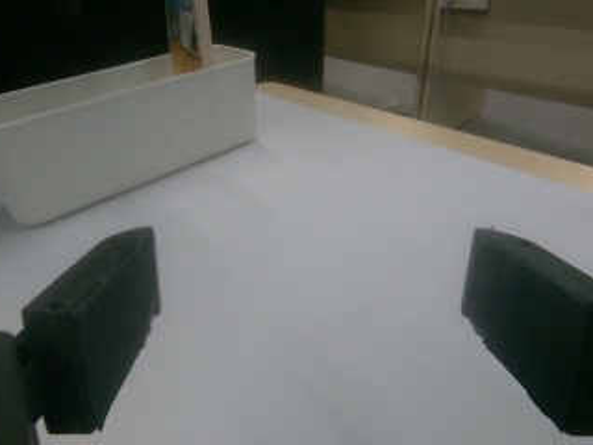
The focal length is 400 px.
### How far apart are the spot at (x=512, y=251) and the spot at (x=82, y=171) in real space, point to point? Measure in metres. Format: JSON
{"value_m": 0.353}

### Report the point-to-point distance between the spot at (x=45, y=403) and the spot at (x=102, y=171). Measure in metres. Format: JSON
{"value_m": 0.332}

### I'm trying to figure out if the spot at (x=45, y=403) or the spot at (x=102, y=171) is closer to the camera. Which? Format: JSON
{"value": "spot at (x=45, y=403)"}

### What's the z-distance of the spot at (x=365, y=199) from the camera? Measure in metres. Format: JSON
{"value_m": 0.362}

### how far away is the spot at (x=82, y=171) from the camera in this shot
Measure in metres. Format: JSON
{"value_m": 0.345}

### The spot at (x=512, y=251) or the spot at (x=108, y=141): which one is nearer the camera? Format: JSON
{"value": "spot at (x=512, y=251)"}

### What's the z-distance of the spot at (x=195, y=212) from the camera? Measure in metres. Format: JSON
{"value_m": 0.356}

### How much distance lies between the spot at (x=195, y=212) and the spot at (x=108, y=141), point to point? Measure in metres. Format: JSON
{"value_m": 0.100}

